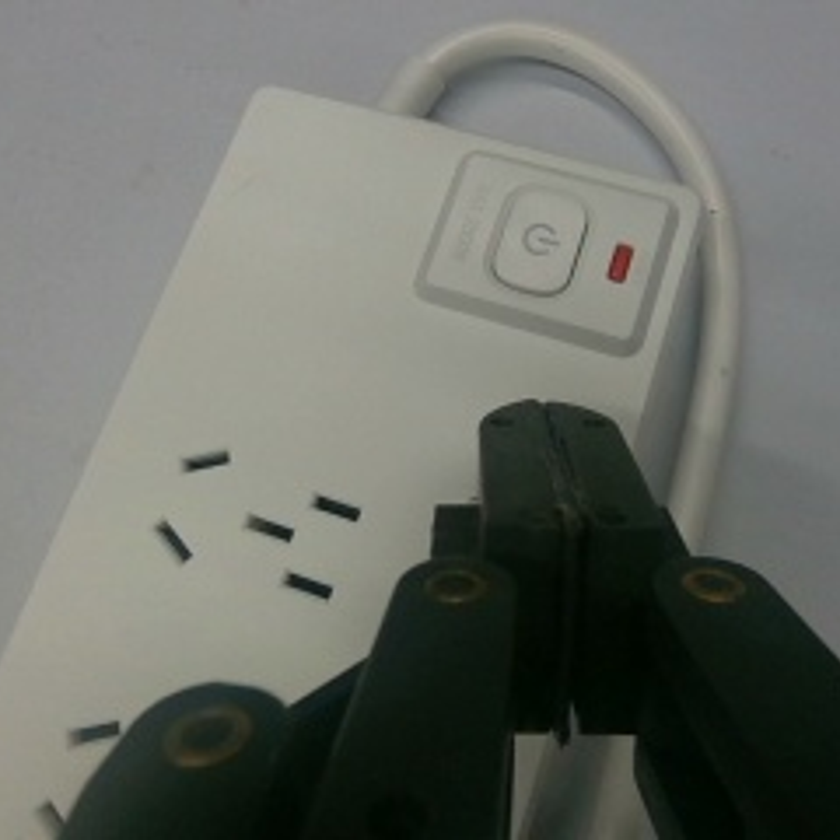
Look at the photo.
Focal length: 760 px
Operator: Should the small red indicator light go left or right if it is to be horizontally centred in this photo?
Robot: Left.
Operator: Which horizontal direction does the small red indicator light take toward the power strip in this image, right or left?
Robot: Left.
